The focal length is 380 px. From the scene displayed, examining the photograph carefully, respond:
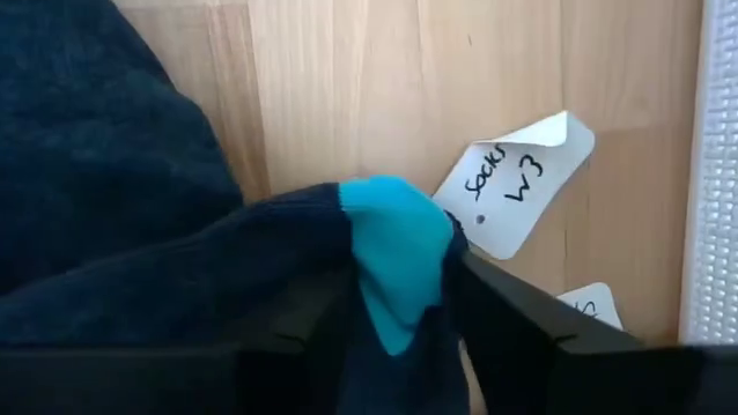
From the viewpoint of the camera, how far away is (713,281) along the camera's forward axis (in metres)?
0.124

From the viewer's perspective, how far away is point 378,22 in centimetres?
9.8

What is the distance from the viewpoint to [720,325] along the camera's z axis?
12.4 cm

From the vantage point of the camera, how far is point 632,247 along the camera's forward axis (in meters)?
0.124

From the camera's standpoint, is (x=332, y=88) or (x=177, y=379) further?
(x=332, y=88)

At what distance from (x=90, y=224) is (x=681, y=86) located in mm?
173

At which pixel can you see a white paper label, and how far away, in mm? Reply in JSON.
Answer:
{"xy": [521, 183], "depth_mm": 113}

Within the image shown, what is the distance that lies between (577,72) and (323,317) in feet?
0.337

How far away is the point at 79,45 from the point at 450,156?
9.4cm

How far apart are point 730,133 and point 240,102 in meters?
0.149

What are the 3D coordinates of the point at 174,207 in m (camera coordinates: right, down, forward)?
(-0.046, 0.000, 0.088)

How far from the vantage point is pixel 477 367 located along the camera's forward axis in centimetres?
9.0

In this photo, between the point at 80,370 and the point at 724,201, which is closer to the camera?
the point at 80,370

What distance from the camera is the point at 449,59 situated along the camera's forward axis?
0.103 meters

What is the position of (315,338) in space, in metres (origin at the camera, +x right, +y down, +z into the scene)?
(-0.009, 0.023, 0.065)

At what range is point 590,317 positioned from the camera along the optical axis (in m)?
0.068

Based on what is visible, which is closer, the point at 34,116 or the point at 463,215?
the point at 34,116

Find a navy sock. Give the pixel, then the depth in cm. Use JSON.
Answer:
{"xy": [397, 271], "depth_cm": 9.5}

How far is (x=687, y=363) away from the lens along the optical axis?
3.9 centimetres
